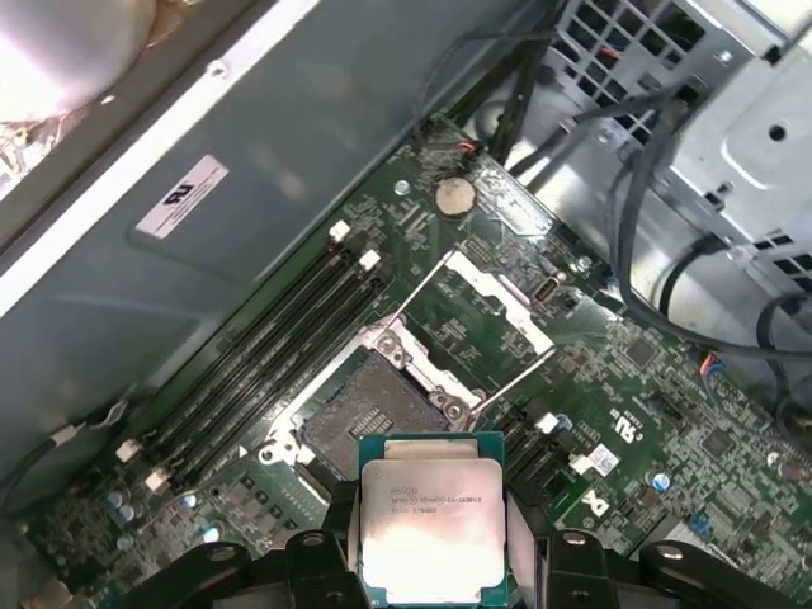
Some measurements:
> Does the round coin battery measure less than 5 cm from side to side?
Yes.
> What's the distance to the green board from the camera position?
Close to 25.1 cm.
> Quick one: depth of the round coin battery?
The round coin battery sits about 25.6 cm away.
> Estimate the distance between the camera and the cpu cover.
25.7 cm or so.
